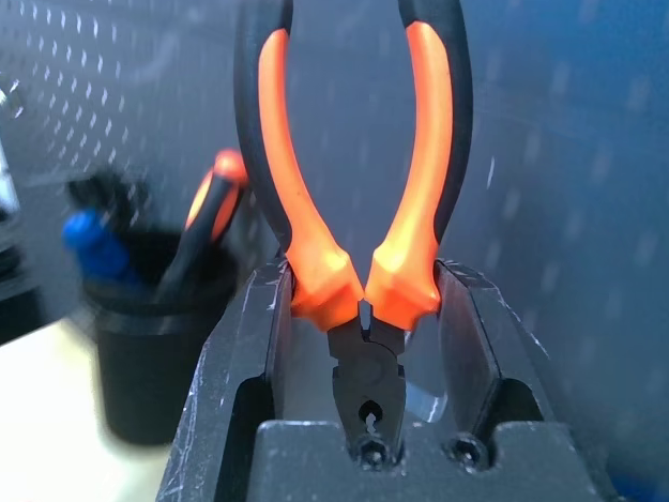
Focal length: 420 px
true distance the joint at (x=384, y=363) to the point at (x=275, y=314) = 5.4 centimetres
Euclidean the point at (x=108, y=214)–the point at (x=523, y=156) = 29.7 centimetres
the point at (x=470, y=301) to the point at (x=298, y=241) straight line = 5.4 centimetres
